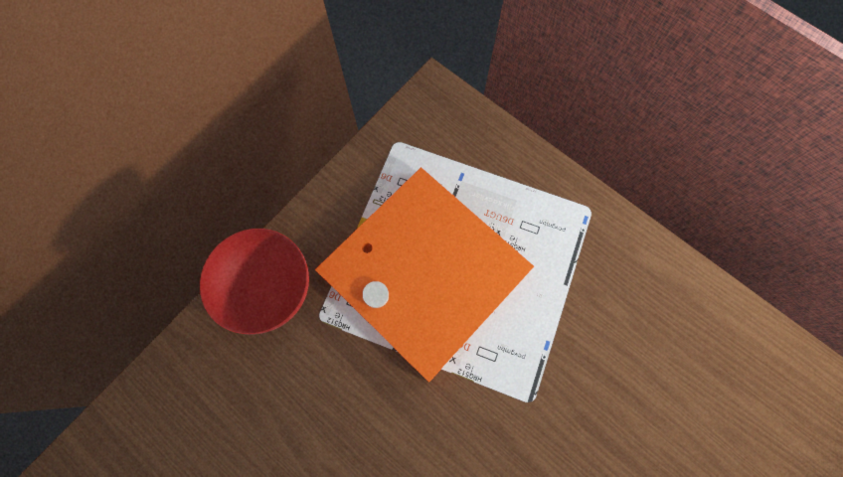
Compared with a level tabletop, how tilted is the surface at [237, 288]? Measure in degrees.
36 degrees

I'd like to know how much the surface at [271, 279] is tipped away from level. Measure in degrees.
0 degrees

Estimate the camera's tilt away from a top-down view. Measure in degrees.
16 degrees

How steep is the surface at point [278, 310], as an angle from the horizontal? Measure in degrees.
35 degrees

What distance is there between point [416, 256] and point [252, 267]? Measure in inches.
9 inches

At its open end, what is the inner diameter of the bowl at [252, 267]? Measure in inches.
5 inches

